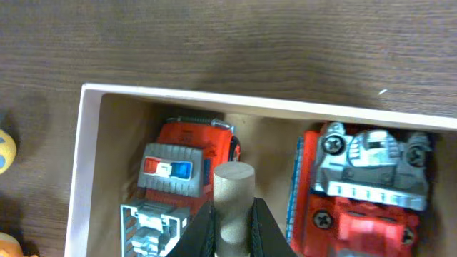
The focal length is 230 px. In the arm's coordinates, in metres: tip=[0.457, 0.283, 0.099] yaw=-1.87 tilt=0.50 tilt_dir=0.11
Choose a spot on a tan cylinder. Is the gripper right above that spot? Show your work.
Tan cylinder: at (233, 173)
Going straight down, the gripper lands at: (225, 212)
Error right in the picture ≈ 0.005 m
Error up in the picture ≈ 0.017 m
Picture right, in the arm's axes = (cos(yaw), sin(yaw)) = (cos(-1.87), sin(-1.87)) = (-0.295, -0.956)
Picture up, in the arm's axes = (-sin(yaw), cos(yaw)) = (0.956, -0.295)
Move = error right × picture right + error up × picture up = 0.005 × (-0.295, -0.956) + 0.017 × (0.956, -0.295) = (0.015, -0.010) m
New position = tip + move = (0.457, 0.283) + (0.015, -0.010) = (0.472, 0.273) m
Distance to move = √(0.015² + (-0.010)²) = 0.018 m
Lined up (within 0.02 m)? 0.018 < 0.02, so yes
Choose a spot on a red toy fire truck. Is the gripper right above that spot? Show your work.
Red toy fire truck: at (359, 182)
Going straight down, the gripper lands at: (225, 212)
Error right in the picture ≈ 0.064 m
Error up in the picture ≈ 0.006 m
Picture right, in the arm's axes = (cos(yaw), sin(yaw)) = (cos(-1.87), sin(-1.87)) = (-0.295, -0.956)
Picture up, in the arm's axes = (-sin(yaw), cos(yaw)) = (0.956, -0.295)
Move = error right × picture right + error up × picture up = 0.064 × (-0.295, -0.956) + 0.006 × (0.956, -0.295) = (-0.013, -0.063) m
New position = tip + move = (0.457, 0.283) + (-0.013, -0.063) = (0.444, 0.220) m
Distance to move = √((-0.013)² + (-0.063)²) = 0.064 m
Lined up (within 0.02 m)? 0.064 ≥ 0.02, so no
